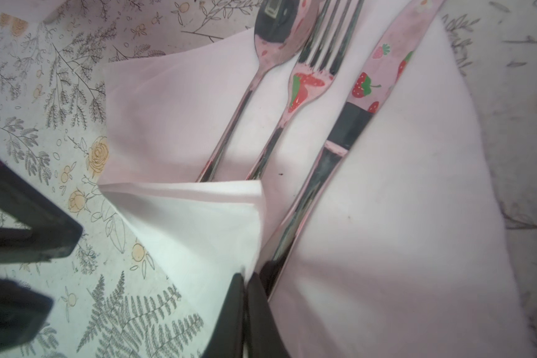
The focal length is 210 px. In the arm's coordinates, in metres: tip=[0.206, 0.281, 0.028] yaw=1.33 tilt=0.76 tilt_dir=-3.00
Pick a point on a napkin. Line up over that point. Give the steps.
Napkin: at (396, 283)
Spot straight below the gripper: (253, 277)
Gap right in the image ~ 0.063 m
Gap up in the image ~ 0.002 m
Image right, in the arm's axes = (cos(yaw), sin(yaw)) = (cos(1.33), sin(1.33)) = (0.238, 0.971)
Image up, in the arm's axes = (-sin(yaw), cos(yaw)) = (-0.971, 0.238)
Move = gap right * image right + gap up * image up = 0.063 * (0.238, 0.971) + 0.002 * (-0.971, 0.238) = (0.013, 0.062) m
New position = tip + move = (0.206, 0.281) + (0.013, 0.062) = (0.219, 0.343) m
Length of the move = sqrt(0.013**2 + 0.062**2) = 0.063 m
Already lined up (within 0.02 m)? 0.063 >= 0.02, so no
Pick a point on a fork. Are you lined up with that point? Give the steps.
Fork: at (311, 80)
Spot straight below the gripper: (253, 277)
Gap right in the image ~ 0.036 m
Gap up in the image ~ 0.096 m
Image right, in the arm's axes = (cos(yaw), sin(yaw)) = (cos(1.33), sin(1.33)) = (0.238, 0.971)
Image up, in the arm's axes = (-sin(yaw), cos(yaw)) = (-0.971, 0.238)
Move = gap right * image right + gap up * image up = 0.036 * (0.238, 0.971) + 0.096 * (-0.971, 0.238) = (-0.085, 0.058) m
New position = tip + move = (0.206, 0.281) + (-0.085, 0.058) = (0.121, 0.339) m
Length of the move = sqrt((-0.085)**2 + 0.058**2) = 0.103 m
Lined up (within 0.02 m)? 0.103 >= 0.02, so no
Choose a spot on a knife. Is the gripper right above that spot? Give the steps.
Knife: at (386, 63)
Spot straight below the gripper: (253, 277)
Gap right in the image ~ 0.072 m
Gap up in the image ~ 0.097 m
Image right, in the arm's axes = (cos(yaw), sin(yaw)) = (cos(1.33), sin(1.33)) = (0.238, 0.971)
Image up, in the arm's axes = (-sin(yaw), cos(yaw)) = (-0.971, 0.238)
Move = gap right * image right + gap up * image up = 0.072 * (0.238, 0.971) + 0.097 * (-0.971, 0.238) = (-0.077, 0.093) m
New position = tip + move = (0.206, 0.281) + (-0.077, 0.093) = (0.129, 0.374) m
Length of the move = sqrt((-0.077)**2 + 0.093**2) = 0.121 m
Lined up (within 0.02 m)? 0.121 >= 0.02, so no
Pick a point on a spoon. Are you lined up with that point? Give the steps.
Spoon: at (286, 15)
Spot straight below the gripper: (253, 277)
Gap right in the image ~ 0.026 m
Gap up in the image ~ 0.123 m
Image right, in the arm's axes = (cos(yaw), sin(yaw)) = (cos(1.33), sin(1.33)) = (0.238, 0.971)
Image up, in the arm's axes = (-sin(yaw), cos(yaw)) = (-0.971, 0.238)
Move = gap right * image right + gap up * image up = 0.026 * (0.238, 0.971) + 0.123 * (-0.971, 0.238) = (-0.113, 0.055) m
New position = tip + move = (0.206, 0.281) + (-0.113, 0.055) = (0.093, 0.336) m
Length of the move = sqrt((-0.113)**2 + 0.055**2) = 0.126 m
Lined up (within 0.02 m)? 0.126 >= 0.02, so no
